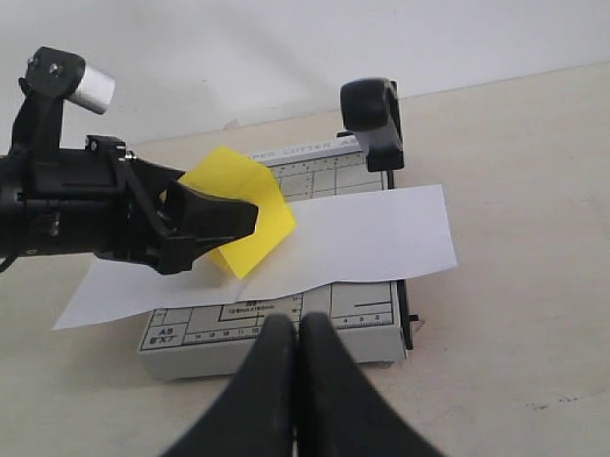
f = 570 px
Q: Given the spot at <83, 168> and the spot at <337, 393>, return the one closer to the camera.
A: The spot at <337, 393>
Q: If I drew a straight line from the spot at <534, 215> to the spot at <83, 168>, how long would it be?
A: Roughly 0.334 m
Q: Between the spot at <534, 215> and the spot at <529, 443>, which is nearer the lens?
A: The spot at <529, 443>
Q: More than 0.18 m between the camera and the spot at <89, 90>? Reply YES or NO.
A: YES
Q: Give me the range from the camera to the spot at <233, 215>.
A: Roughly 0.369 m
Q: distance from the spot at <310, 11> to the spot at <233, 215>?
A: Roughly 0.315 m
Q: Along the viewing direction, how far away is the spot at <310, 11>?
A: Roughly 0.590 m
